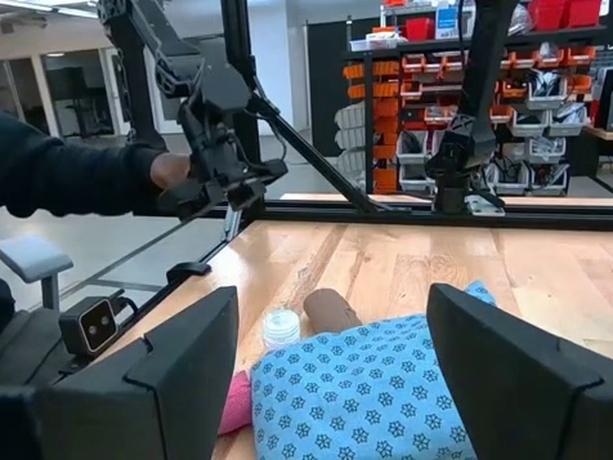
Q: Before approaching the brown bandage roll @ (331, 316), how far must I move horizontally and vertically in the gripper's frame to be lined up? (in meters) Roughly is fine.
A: The in-plane displacement from the gripper axis to the brown bandage roll @ (331, 316) amounts to 0.03 m right and 0.17 m down.
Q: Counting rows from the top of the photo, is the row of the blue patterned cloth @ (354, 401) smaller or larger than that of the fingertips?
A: The row number is larger for the blue patterned cloth @ (354, 401).
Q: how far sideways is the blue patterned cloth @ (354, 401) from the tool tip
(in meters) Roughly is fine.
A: I need to move sideways to line up with the blue patterned cloth @ (354, 401), and the move is 0.03 m right.
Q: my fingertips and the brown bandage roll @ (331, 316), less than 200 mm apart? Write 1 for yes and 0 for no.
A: 0
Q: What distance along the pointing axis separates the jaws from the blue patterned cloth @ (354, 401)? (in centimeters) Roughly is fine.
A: In the gripper's forward direction, the gap from the tips to the blue patterned cloth @ (354, 401) measures 12 cm.
